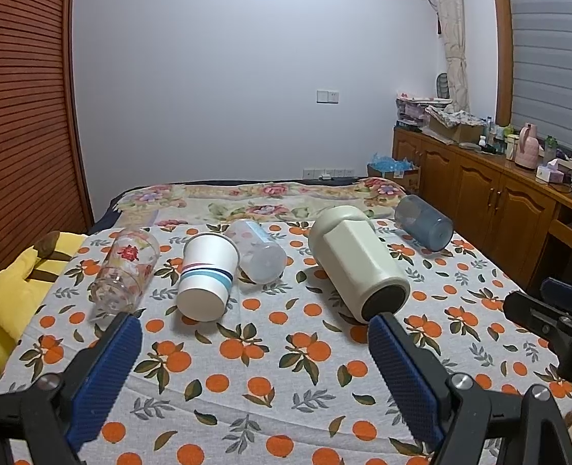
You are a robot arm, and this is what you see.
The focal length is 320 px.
Taking 50cm as the threshold, is the point at x=172, y=326 beyond it from the camera? (Y/N) N.
which one closer to camera, the point at x=134, y=161 or the point at x=436, y=238? point at x=436, y=238
For this image, determine the depth of the point at x=499, y=379. (in centimeters) 24.8
I want the depth gap: how far behind the point at x=110, y=211 is the point at x=200, y=79? (in centimeters) 73.0
